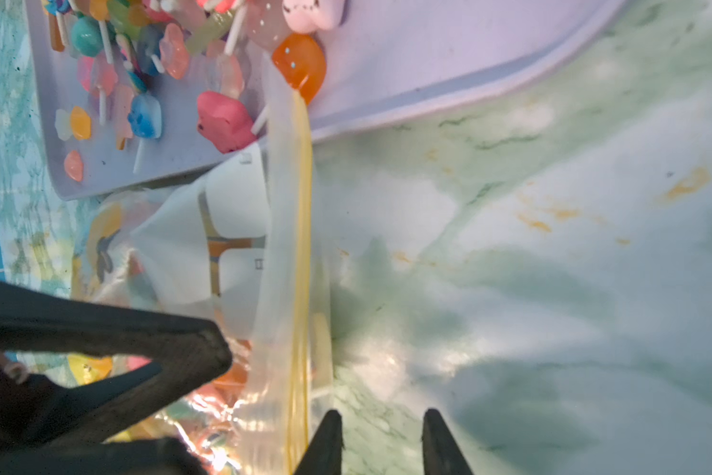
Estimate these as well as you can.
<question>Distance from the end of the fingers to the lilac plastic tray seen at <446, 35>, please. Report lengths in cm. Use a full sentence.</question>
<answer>The gap between the jaw tips and the lilac plastic tray seen at <446, 35> is about 10.8 centimeters.</answer>
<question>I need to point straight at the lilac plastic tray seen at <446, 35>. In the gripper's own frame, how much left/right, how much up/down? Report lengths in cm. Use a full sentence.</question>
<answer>To line the gripper up with the lilac plastic tray seen at <446, 35> in its own frame, it should move 2.0 centimeters right and 9.7 centimeters up.</answer>
